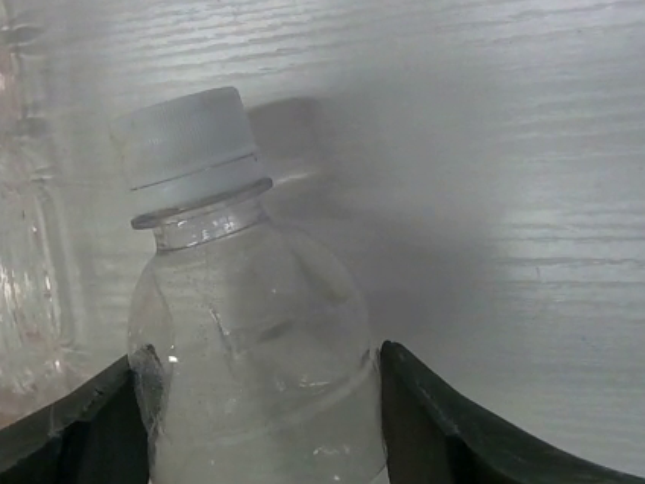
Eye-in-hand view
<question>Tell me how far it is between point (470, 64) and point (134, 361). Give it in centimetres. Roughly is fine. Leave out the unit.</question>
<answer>11</answer>
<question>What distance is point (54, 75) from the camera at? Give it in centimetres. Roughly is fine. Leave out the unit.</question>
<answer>17</answer>
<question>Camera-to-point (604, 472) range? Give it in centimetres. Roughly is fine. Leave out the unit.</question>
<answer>7</answer>
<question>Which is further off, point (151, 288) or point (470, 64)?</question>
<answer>point (470, 64)</answer>
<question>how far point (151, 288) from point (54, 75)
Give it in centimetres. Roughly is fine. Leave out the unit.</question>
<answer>8</answer>
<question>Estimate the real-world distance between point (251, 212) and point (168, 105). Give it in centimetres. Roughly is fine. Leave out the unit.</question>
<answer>3</answer>
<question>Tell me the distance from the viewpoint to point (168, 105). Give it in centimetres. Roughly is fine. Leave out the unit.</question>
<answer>12</answer>
